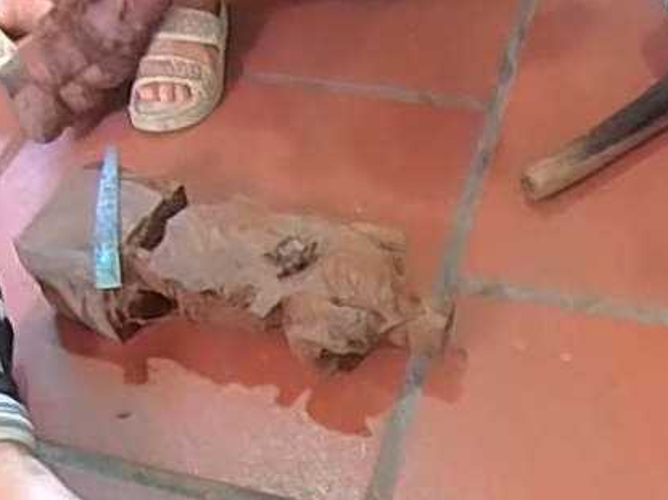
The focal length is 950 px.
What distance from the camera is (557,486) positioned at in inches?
29.20

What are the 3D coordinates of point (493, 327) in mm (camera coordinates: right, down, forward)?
(142, 70, 842)

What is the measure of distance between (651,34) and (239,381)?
2.068 feet

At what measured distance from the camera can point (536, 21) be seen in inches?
45.05

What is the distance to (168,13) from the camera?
1071mm

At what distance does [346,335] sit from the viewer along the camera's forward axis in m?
0.76

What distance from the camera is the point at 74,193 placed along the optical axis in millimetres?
872

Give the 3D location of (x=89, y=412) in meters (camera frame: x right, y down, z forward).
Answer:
(-0.216, 0.145, 0.837)

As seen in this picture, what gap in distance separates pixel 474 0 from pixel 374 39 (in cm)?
13.3

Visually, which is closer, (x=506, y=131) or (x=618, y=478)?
(x=618, y=478)

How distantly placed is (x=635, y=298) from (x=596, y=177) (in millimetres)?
134

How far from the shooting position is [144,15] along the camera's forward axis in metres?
1.02

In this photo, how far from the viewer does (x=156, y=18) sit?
104.2cm

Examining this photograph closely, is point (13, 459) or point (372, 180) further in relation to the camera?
point (372, 180)

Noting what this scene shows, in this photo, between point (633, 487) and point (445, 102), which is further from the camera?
point (445, 102)

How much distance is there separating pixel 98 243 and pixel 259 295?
0.16m

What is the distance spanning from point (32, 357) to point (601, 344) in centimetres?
50.9

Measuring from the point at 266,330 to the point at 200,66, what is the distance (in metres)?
0.39

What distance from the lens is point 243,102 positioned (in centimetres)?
109.5

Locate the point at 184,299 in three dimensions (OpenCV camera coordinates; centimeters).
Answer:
(-12.8, 4.4, 81.4)

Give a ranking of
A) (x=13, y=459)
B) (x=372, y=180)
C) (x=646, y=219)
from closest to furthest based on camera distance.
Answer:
(x=13, y=459)
(x=646, y=219)
(x=372, y=180)

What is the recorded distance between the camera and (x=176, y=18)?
107.1 centimetres

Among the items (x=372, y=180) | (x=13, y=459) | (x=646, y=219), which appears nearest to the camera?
(x=13, y=459)
